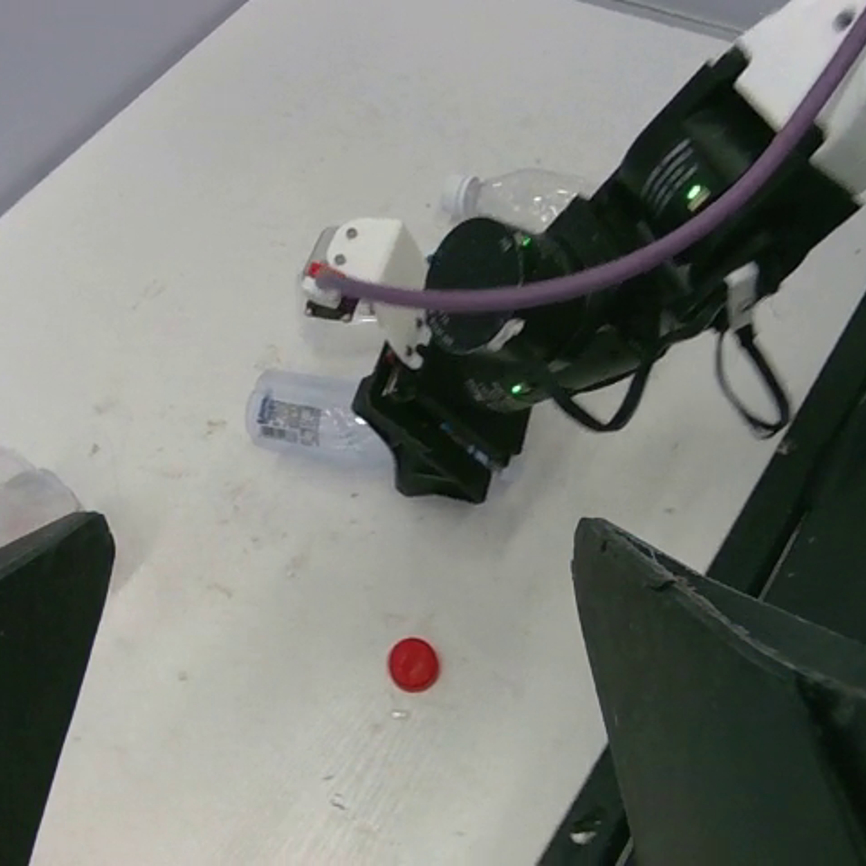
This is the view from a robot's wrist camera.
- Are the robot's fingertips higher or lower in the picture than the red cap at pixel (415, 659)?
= higher
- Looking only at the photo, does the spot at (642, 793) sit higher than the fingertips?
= no
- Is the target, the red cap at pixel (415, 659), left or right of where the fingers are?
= right
